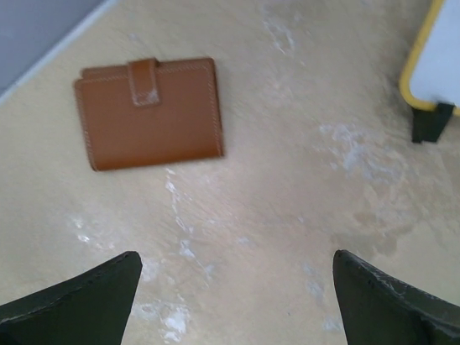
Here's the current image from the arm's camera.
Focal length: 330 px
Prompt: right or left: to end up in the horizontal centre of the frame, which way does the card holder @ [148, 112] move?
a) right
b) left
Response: a

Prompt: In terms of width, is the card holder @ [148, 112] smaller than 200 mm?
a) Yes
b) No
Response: a

